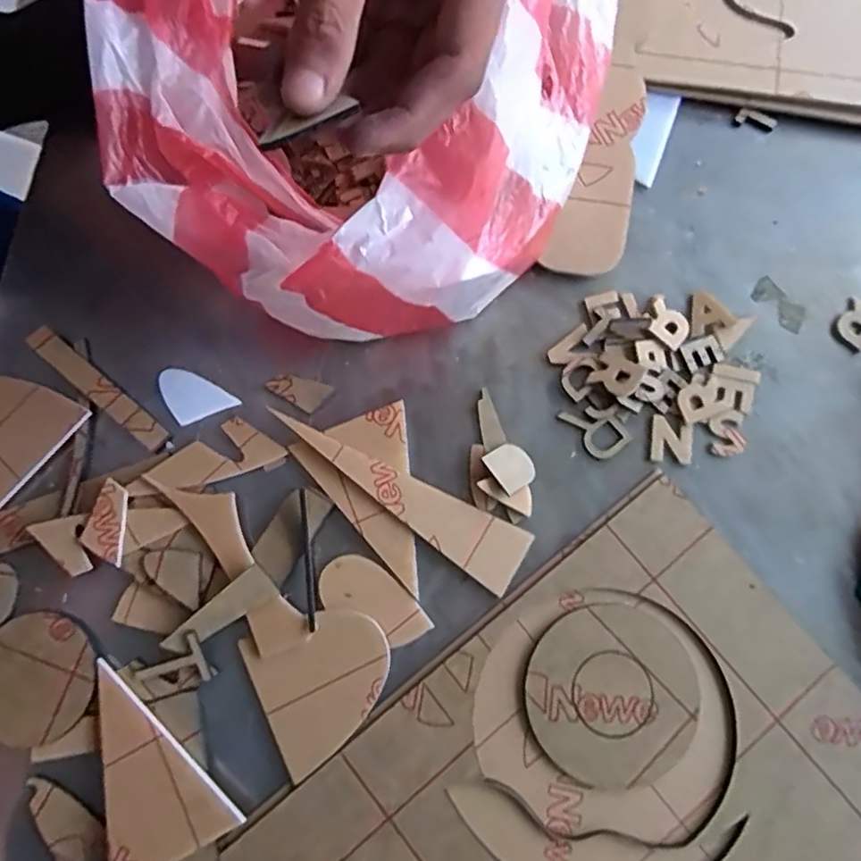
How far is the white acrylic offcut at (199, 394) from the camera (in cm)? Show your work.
Edge pixels: (175, 421), (237, 397)
True size: about 4.1 cm
Size in the image = sqrt((237 - 175)^2 + (421 - 397)^2) = 66 px
Focal length: about 630 px
Depth = focal length * true size / size in the image = 630 * 4.1 / 66 = 39.1 cm
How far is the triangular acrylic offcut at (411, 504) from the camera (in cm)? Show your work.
Edge pixels: (270, 409), (533, 541)
True size: about 17.5 cm
Size in the image = sqrt((533 - 270)^2 + (541 - 409)^2) = 294 px
Depth = focal length * true size / size in the image = 630 * 17.5 / 294 = 37.5 cm
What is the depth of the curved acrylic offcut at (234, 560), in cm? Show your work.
Edge pixels: (151, 479), (264, 656)
True size: about 12.3 cm
Size in the image = sqrt((264 - 151)^2 + (656 - 479)^2) = 210 px
Depth = focal length * true size / size in the image = 630 * 12.3 / 210 = 36.9 cm
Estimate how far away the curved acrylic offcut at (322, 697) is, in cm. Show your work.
Edge pixels: (243, 638), (301, 782)
True size: about 8.8 cm
Size in the image = sqrt((301 - 243)^2 + (782 - 638)^2) = 155 px
Depth = focal length * true size / size in the image = 630 * 8.8 / 155 = 35.8 cm
